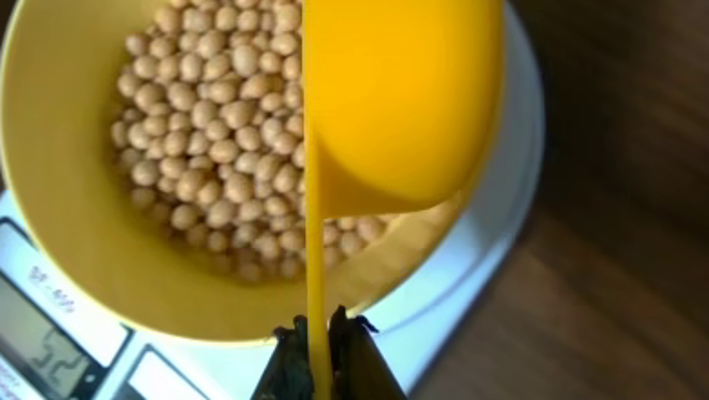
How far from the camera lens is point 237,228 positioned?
157 mm

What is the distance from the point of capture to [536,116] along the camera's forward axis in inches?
6.77

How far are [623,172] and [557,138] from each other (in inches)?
0.88

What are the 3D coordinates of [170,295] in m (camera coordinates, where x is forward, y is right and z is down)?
(0.137, -0.044, 0.023)

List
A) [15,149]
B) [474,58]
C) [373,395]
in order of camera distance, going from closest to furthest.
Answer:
[373,395] → [474,58] → [15,149]

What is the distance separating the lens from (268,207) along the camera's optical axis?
6.17 inches

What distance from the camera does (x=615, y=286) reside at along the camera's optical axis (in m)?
0.190

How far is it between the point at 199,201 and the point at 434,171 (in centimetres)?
8.0

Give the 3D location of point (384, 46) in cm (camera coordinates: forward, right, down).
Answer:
(9.0, 0.4, -2.4)

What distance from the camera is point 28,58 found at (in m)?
0.140

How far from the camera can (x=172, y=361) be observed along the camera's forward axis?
0.613 feet

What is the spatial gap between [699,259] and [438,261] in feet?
0.280

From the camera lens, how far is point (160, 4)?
162 millimetres

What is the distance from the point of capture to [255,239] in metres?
0.157

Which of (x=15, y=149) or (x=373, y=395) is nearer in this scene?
(x=373, y=395)

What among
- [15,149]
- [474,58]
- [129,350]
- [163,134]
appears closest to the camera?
[474,58]

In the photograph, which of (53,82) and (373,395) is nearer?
(373,395)

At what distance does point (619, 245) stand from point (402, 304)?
0.076 metres

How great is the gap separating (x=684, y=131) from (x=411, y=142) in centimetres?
13.7

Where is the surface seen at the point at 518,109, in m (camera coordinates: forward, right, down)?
(0.164, 0.045, -0.025)

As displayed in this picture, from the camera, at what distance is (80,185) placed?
0.146 m

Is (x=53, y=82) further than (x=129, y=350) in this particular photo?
No
